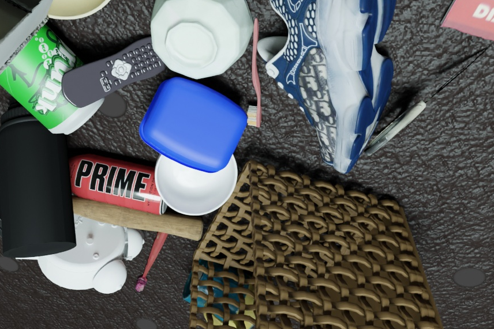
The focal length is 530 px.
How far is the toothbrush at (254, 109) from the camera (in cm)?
58.5
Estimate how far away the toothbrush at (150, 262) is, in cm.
85.1
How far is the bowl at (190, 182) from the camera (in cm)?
68.3
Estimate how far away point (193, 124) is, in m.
0.591
